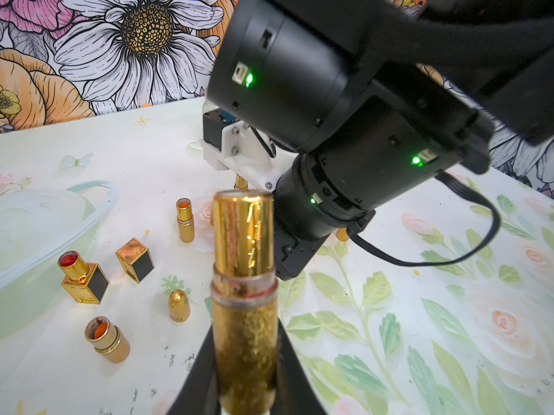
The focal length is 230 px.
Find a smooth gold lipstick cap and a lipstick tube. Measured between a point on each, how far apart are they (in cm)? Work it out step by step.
Smooth gold lipstick cap: at (238, 245), depth ≈ 6.1 cm
Lipstick tube: at (233, 339), depth ≈ 6.6 cm
Gap in the image plane ≈ 2.6 cm
Depth gap = 6.6 - 6.1 = 0.5 cm
Straight-line distance = √(gap in the image plane² + depth gap²) = √(2.6² + 0.5²) = 2.6 cm
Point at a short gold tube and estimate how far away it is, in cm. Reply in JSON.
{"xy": [184, 211], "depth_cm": 26.2}
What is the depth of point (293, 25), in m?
0.089
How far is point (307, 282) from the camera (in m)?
0.277
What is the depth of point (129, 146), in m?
0.417
